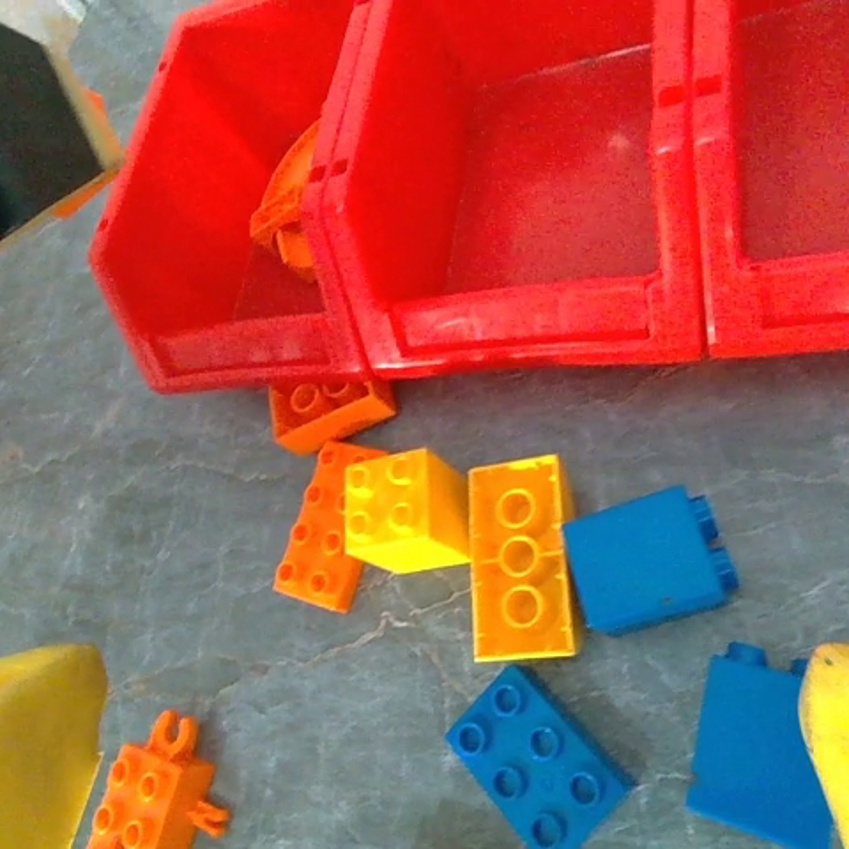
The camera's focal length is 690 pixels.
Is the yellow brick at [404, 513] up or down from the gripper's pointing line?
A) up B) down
B)
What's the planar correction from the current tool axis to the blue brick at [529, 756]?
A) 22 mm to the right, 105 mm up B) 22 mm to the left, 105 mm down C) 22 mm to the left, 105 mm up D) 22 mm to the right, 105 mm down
D)
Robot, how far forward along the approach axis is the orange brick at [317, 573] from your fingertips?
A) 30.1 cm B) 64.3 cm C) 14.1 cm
C)
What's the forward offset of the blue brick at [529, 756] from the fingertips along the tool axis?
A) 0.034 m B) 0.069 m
B)
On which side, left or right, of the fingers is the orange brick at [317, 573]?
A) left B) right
A)
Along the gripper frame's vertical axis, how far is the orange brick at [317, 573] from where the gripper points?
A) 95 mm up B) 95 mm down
B)
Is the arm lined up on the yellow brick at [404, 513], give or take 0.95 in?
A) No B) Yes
A)
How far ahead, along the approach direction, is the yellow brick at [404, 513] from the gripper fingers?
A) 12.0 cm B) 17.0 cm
A)
